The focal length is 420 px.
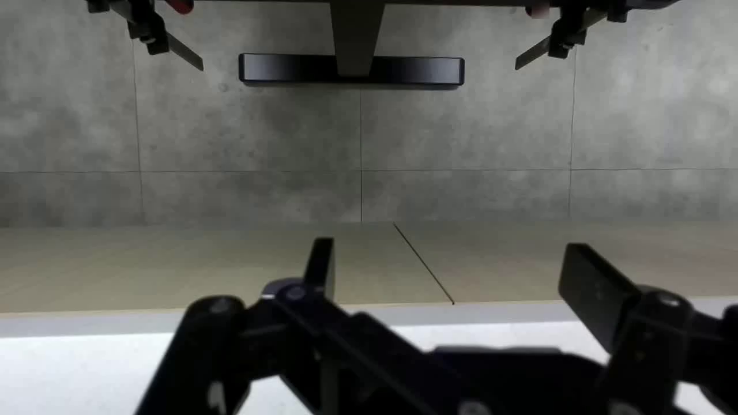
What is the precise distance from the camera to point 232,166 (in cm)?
125.1

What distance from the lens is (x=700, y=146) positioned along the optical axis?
131.5 cm

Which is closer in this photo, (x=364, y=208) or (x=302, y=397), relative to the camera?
(x=302, y=397)

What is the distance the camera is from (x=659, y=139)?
4.287ft

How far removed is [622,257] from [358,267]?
39.5cm

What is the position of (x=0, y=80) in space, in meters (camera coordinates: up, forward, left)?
(0.364, 1.196, 1.045)

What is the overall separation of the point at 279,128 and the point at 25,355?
3.154 ft

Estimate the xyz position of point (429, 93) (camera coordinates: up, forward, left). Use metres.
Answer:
(0.349, 1.265, -0.174)

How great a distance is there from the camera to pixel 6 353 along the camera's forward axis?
0.359m

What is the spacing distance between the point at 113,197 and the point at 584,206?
141.9 centimetres

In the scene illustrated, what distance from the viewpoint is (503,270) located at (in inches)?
22.16

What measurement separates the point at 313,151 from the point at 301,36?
33.3cm

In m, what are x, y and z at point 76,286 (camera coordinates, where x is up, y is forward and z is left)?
(-0.091, 0.498, 0.347)

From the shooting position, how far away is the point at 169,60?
48.02 inches

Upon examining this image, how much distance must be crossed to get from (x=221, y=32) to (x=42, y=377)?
3.574 feet

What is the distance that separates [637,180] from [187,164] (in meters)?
1.368

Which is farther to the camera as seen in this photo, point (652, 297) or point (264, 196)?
point (264, 196)

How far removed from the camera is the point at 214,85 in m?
1.231

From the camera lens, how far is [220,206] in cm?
125.8

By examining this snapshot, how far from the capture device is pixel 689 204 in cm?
132.8
